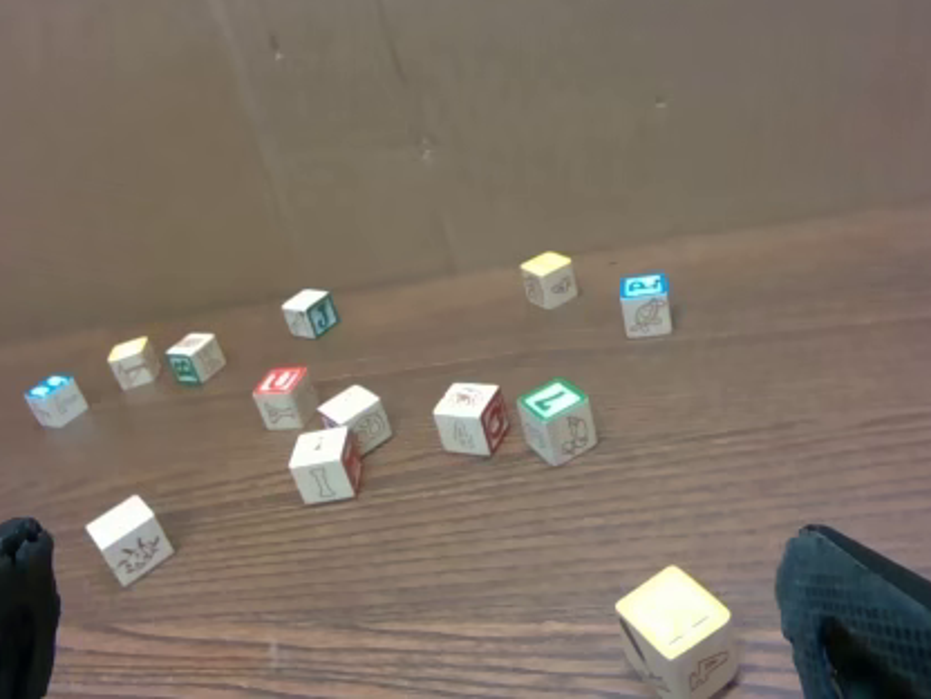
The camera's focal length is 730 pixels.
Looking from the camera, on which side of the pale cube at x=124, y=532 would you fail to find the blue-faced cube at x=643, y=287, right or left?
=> Left.
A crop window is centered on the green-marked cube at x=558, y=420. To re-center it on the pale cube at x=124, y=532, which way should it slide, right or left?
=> Left.
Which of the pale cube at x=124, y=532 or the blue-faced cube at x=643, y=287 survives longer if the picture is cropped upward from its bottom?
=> The blue-faced cube.
